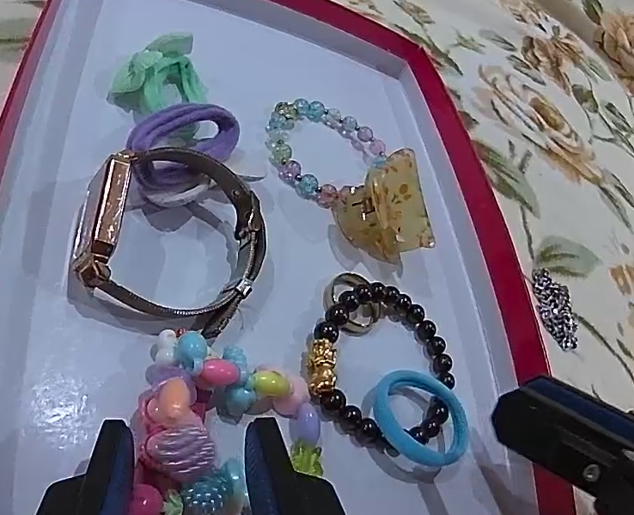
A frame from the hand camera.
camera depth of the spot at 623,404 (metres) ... 0.27
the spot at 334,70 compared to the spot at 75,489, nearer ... spot at 75,489
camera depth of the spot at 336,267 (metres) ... 0.21
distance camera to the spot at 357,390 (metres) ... 0.18
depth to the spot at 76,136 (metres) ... 0.17
